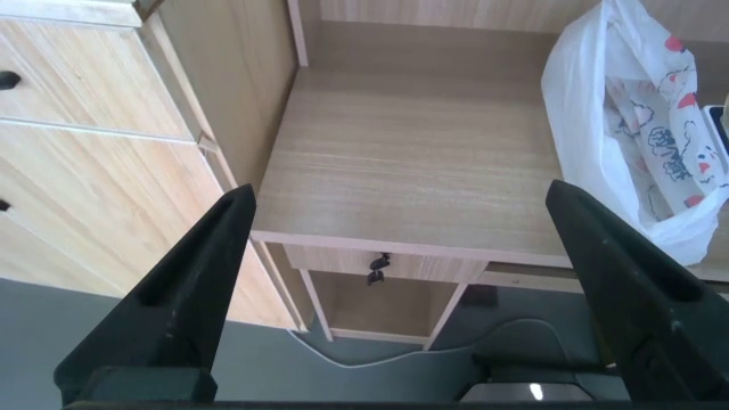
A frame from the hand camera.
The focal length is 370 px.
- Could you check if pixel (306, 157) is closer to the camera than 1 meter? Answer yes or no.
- yes
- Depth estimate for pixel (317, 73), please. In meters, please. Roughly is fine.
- 0.61 meters
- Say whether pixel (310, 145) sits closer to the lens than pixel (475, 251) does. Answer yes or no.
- no
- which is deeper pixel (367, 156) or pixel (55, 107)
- pixel (367, 156)
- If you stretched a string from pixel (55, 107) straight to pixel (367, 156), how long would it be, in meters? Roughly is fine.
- 0.34 meters
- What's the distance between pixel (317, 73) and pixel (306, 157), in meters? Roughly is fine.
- 0.18 meters
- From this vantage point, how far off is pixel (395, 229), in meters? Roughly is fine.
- 0.45 meters
